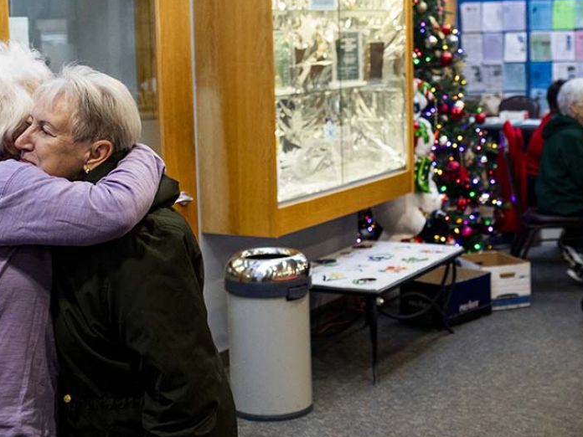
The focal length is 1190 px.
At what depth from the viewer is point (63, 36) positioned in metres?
5.02

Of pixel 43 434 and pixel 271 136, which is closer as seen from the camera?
pixel 43 434

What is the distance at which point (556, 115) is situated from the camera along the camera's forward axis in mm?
7369

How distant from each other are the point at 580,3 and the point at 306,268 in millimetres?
7868

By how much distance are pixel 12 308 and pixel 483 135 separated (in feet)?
21.3

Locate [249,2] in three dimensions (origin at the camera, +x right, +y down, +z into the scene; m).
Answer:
(-0.19, -0.97, 5.35)

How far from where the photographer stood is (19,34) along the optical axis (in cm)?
477

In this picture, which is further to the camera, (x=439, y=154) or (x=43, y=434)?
(x=439, y=154)

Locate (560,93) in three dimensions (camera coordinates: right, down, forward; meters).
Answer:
(1.67, -0.78, 7.35)

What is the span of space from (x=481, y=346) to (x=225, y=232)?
1.58 meters

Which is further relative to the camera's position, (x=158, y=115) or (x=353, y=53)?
(x=353, y=53)

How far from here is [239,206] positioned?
5.57 meters

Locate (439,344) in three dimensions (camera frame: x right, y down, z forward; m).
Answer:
(0.79, 0.68, 6.33)

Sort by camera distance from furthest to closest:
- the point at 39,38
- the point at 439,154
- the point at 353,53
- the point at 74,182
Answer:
the point at 439,154, the point at 353,53, the point at 39,38, the point at 74,182

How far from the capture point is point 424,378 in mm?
5696

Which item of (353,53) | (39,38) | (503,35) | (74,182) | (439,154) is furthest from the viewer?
(503,35)

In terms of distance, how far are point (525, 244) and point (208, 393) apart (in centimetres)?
572

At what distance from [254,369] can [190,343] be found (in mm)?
2869

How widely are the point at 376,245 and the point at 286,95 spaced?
1200 mm

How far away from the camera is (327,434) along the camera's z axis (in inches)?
194

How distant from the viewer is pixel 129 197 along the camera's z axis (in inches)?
87.7

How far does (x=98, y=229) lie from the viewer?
220cm

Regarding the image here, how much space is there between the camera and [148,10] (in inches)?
208
